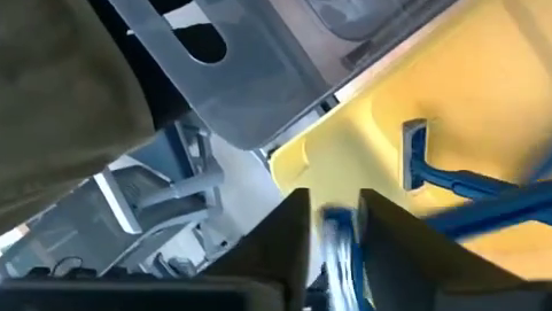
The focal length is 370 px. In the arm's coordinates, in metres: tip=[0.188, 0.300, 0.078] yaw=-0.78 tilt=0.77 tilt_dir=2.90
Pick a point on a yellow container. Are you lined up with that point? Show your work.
Yellow container: at (506, 68)
Spot straight below the gripper: (455, 79)
Gap right in the picture: about 0.017 m
Gap up in the picture: about 0.013 m
Picture right, in the arm's axes = (cos(yaw), sin(yaw)) = (cos(-0.78), sin(-0.78)) = (0.711, -0.703)
Picture up, in the arm's axes = (-sin(yaw), cos(yaw)) = (0.703, 0.711)
Move = gap right * picture right + gap up * picture up = 0.017 * (0.711, -0.703) + 0.013 * (0.703, 0.711) = (0.021, -0.003) m
New position = tip + move = (0.188, 0.300) + (0.021, -0.003) = (0.209, 0.297) m
Distance to move = sqrt(0.021^2 + (-0.003)^2) = 0.021 m
Lined up (within 0.02 m)? 0.021 >= 0.02, so no
